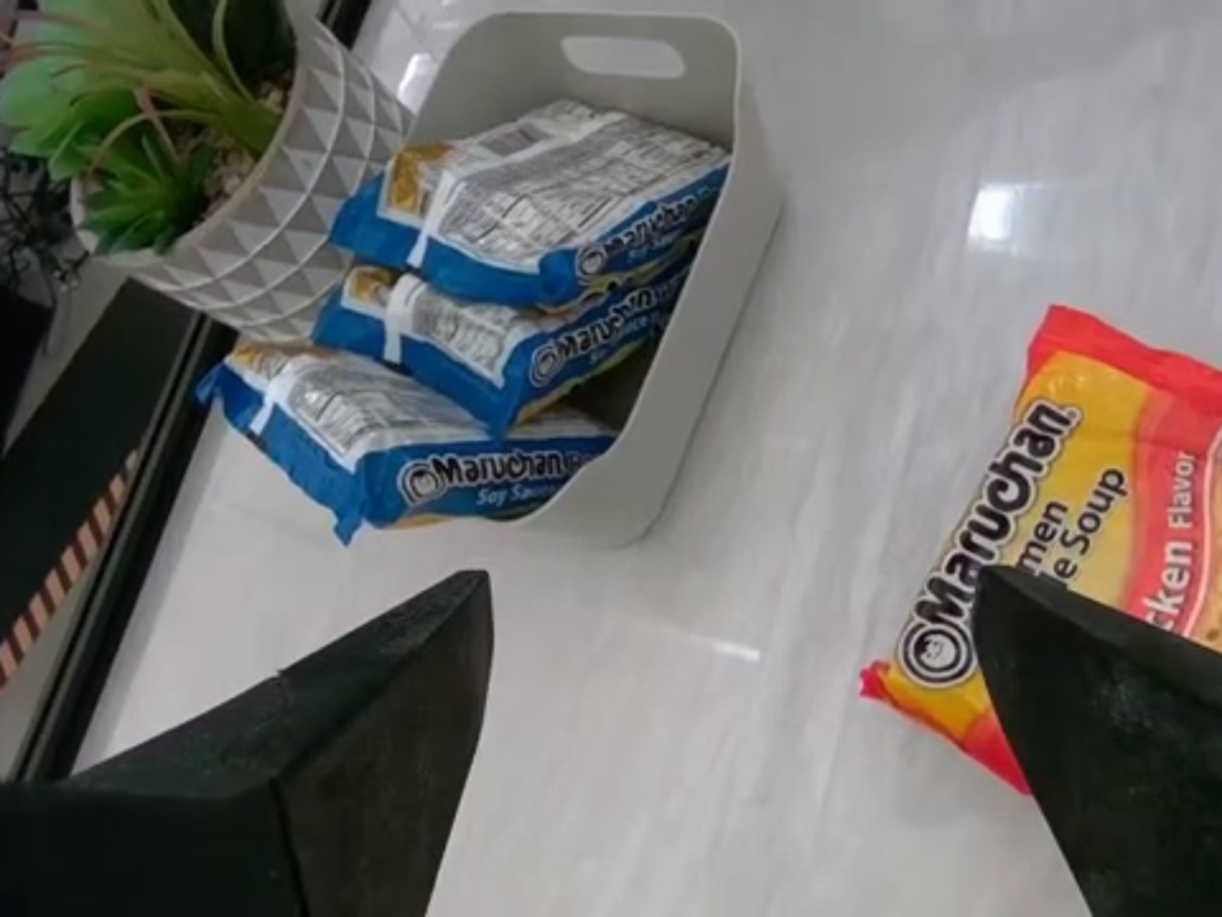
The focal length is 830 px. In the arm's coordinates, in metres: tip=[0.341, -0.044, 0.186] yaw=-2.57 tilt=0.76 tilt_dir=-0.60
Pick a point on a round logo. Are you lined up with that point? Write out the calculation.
Round logo: at (933, 650)
Going straight down, the gripper lands at: (887, 690)
Gap right in the picture ≈ 0.014 m
Gap up in the picture ≈ 0.011 m
Picture right, in the arm's axes = (cos(yaw), sin(yaw)) = (cos(-2.57), sin(-2.57)) = (-0.841, -0.541)
Picture up, in the arm's axes = (-sin(yaw), cos(yaw)) = (0.541, -0.841)
Move = gap right × picture right + gap up × picture up = 0.014 × (-0.841, -0.541) + 0.011 × (0.541, -0.841) = (-0.006, -0.017) m
Goal = tip + move = (0.341, -0.044) + (-0.006, -0.017) = (0.335, -0.061) m
Distance to move = √((-0.006)² + (-0.017)²) = 0.018 m
Lined up (within 0.02 m)? 0.018 < 0.02, so yes
